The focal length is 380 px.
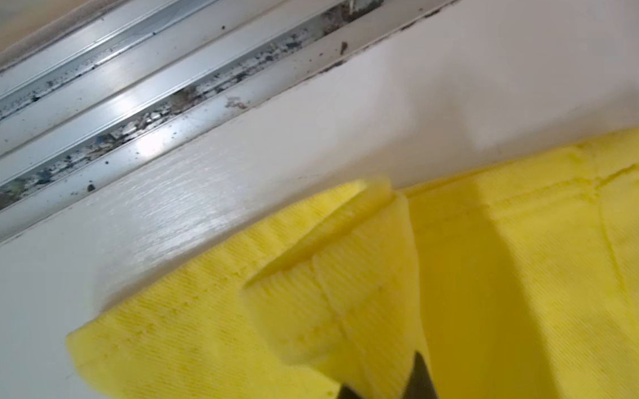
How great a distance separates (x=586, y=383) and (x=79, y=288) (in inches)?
8.26

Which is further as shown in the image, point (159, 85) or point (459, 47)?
point (159, 85)

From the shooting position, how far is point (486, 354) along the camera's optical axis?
0.484 feet

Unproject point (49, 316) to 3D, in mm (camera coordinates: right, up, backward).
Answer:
(-107, -43, -182)

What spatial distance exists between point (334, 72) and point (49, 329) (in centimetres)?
15.3

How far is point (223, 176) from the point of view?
6.10 inches

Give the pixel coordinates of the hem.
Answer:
[335, 288]

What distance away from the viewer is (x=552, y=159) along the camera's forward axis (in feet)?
0.413

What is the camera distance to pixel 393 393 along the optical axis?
7.9 cm

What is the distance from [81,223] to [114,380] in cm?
5.8

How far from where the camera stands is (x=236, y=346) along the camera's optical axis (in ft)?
0.528

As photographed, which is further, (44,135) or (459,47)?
(44,135)

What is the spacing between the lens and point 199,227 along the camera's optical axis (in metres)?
0.162

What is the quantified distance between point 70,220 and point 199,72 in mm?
73

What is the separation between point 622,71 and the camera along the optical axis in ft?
0.394

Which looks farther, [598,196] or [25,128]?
[25,128]

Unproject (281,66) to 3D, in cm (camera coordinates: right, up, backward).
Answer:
(-1.5, 5.2, -15.8)

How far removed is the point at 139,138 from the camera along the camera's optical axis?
177 mm
